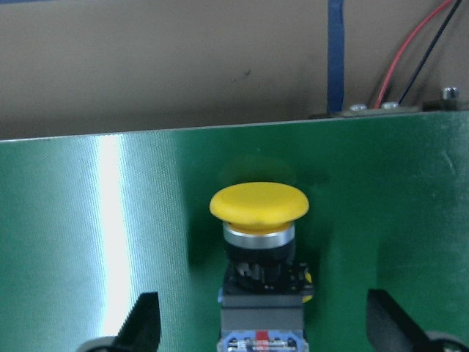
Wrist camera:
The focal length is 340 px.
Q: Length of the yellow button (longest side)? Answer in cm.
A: 4.3 cm
